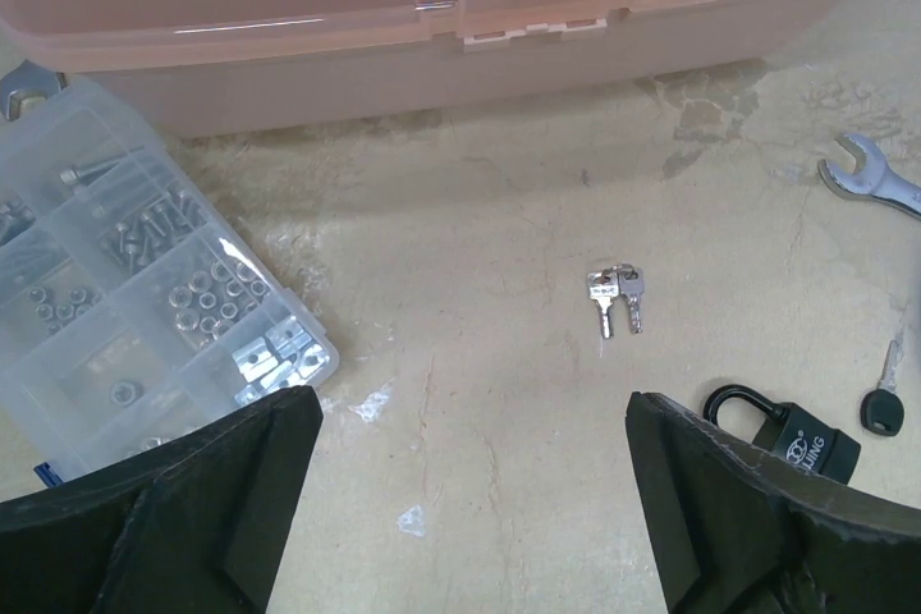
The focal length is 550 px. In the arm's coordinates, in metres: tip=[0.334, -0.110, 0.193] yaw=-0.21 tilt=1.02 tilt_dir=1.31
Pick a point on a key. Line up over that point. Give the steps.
Key: pixel (601, 280)
Where the gripper would land: (455, 407)
Error right in the image ≈ 0.089 m
Error up in the image ≈ 0.077 m
Image right, in the arm's axes = (cos(yaw), sin(yaw)) = (cos(-0.21), sin(-0.21)) = (0.978, -0.208)
Image up, in the arm's axes = (-sin(yaw), cos(yaw)) = (0.208, 0.978)
Move = error right × image right + error up × image up = 0.089 × (0.978, -0.208) + 0.077 × (0.208, 0.978) = (0.103, 0.057) m
Target = tip + move = (0.334, -0.110) + (0.103, 0.057) = (0.437, -0.053) m
Distance to move = √(0.103² + 0.057²) = 0.118 m
Lined up before the move (within 0.02 m)? 0.118 ≥ 0.02, so no
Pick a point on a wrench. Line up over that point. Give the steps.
Wrench: pixel (873, 184)
Where the gripper would land: (455, 407)
Error right in the image ≈ 0.278 m
Error up in the image ≈ 0.147 m
Image right, in the arm's axes = (cos(yaw), sin(yaw)) = (cos(-0.21), sin(-0.21)) = (0.978, -0.208)
Image up, in the arm's axes = (-sin(yaw), cos(yaw)) = (0.208, 0.978)
Move = error right × image right + error up × image up = 0.278 × (0.978, -0.208) + 0.147 × (0.208, 0.978) = (0.302, 0.086) m
Target = tip + move = (0.334, -0.110) + (0.302, 0.086) = (0.636, -0.024) m
Distance to move = √(0.302² + 0.086²) = 0.314 m
Lined up before the move (within 0.02 m)? 0.314 ≥ 0.02, so no
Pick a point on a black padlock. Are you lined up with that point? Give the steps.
Black padlock: pixel (795, 435)
Where the gripper would land: (455, 407)
Error right in the image ≈ 0.198 m
Error up in the image ≈ -0.017 m
Image right, in the arm's axes = (cos(yaw), sin(yaw)) = (cos(-0.21), sin(-0.21)) = (0.978, -0.208)
Image up, in the arm's axes = (-sin(yaw), cos(yaw)) = (0.208, 0.978)
Move = error right × image right + error up × image up = 0.198 × (0.978, -0.208) + (-0.017) × (0.208, 0.978) = (0.190, -0.058) m
Target = tip + move = (0.334, -0.110) + (0.190, -0.058) = (0.524, -0.168) m
Distance to move = √(0.190² + (-0.058)²) = 0.199 m
Lined up (within 0.02 m)? 0.199 ≥ 0.02, so no
